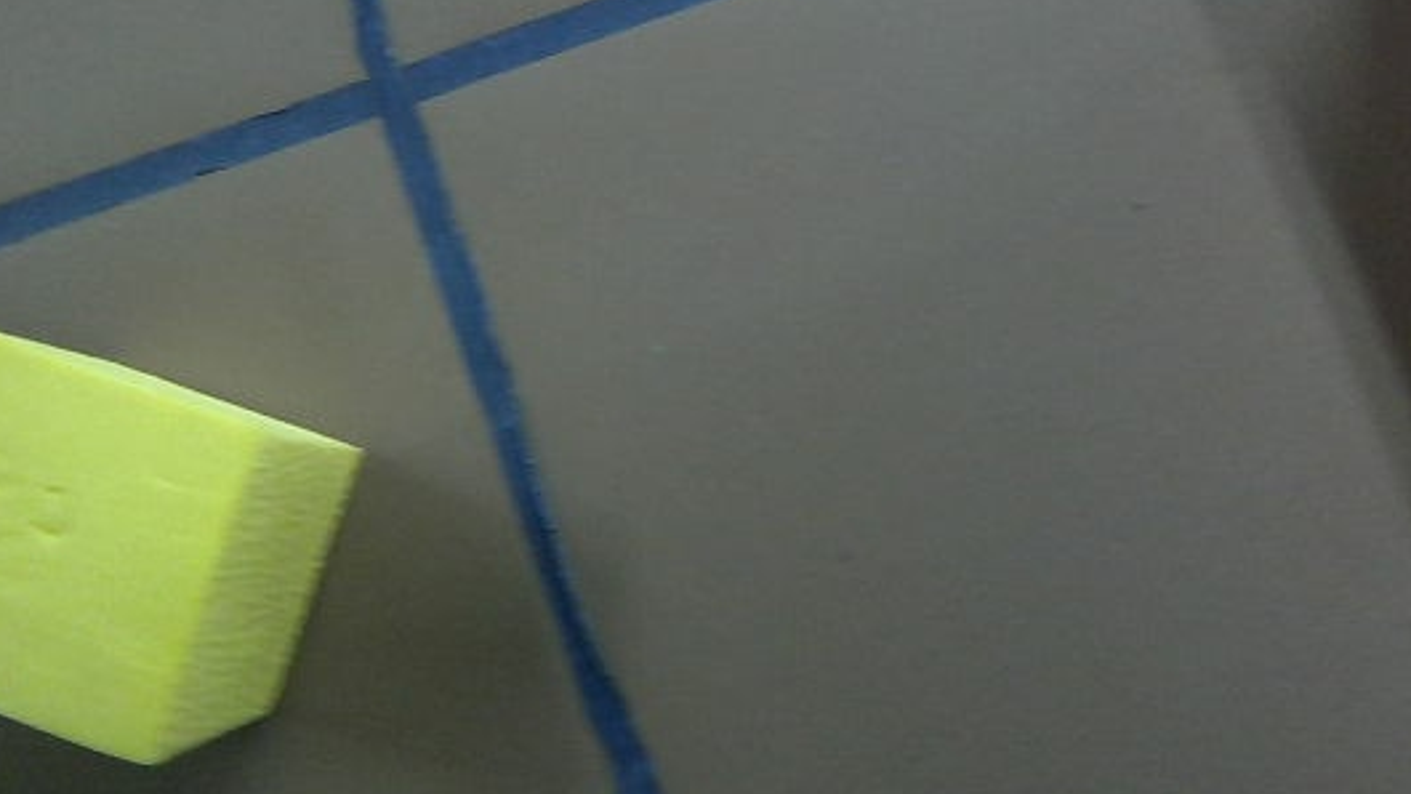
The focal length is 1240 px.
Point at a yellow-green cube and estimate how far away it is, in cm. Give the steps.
Pixel: (99, 542)
Endpoints: (32, 726), (156, 377)
Span in pixels = sqrt((156 - 32)**2 + (726 - 377)**2) = 370 px
Real span ~ 6.1 cm
Depth = focal length * real span / span in pixels = 1240 * 6.1 / 370 = 20.4 cm
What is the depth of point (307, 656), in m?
0.268
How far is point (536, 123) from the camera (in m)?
0.290
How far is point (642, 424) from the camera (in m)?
0.277
